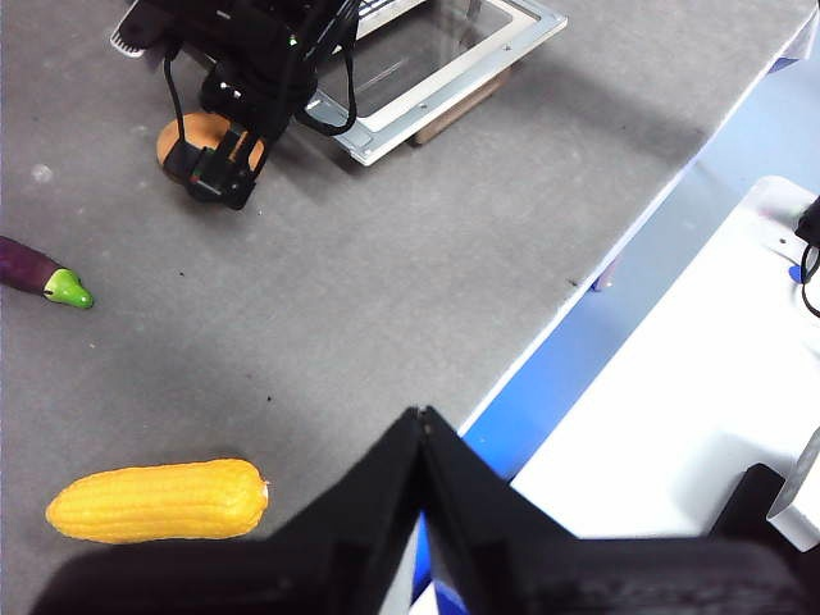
### Scanning the picture right to left like Arabic text, which would you reach first, the yellow corn cob @ [212, 499] or the eggplant @ [27, 269]?
(A) the yellow corn cob
(B) the eggplant
A

### Should the camera swing right or left to bring the yellow corn cob @ [212, 499] toward the centre of the view?
(A) left
(B) right
A

### Is nudging the eggplant @ [27, 269] to the left in the camera frame the way to close the gap between it and the gripper?
(A) no
(B) yes
A

